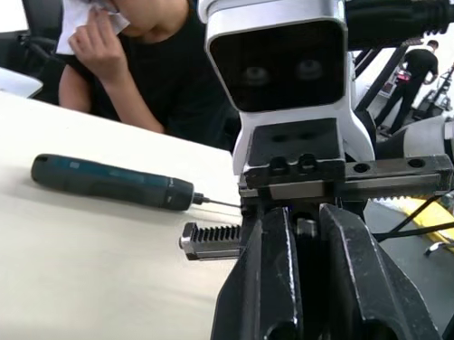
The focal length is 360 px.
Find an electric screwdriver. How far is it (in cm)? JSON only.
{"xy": [103, 182], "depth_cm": 39.0}
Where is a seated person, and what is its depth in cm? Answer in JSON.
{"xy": [149, 61], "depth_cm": 85.3}
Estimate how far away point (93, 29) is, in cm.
76.2
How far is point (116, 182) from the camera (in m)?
0.395
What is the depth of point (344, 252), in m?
0.070
